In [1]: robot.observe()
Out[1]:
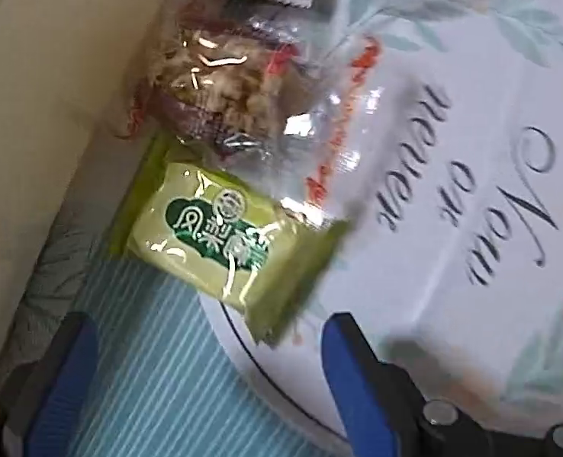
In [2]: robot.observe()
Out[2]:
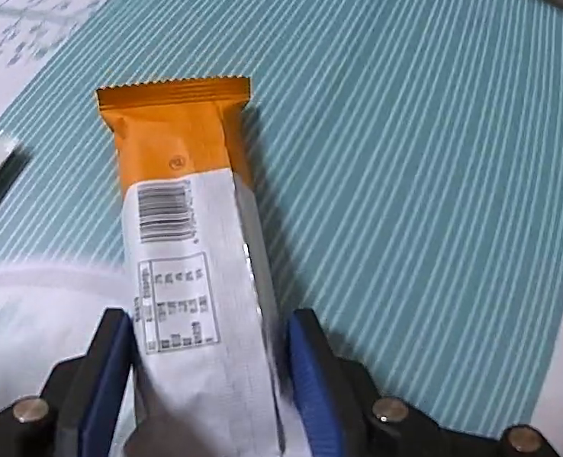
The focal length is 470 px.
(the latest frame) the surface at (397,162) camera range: 0.160 metres
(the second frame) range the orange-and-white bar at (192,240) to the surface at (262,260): 0.020 metres
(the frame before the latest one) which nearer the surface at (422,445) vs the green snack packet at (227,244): The surface at (422,445)
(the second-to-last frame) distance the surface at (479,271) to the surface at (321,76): 0.091 metres
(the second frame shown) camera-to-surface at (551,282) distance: 0.142 metres
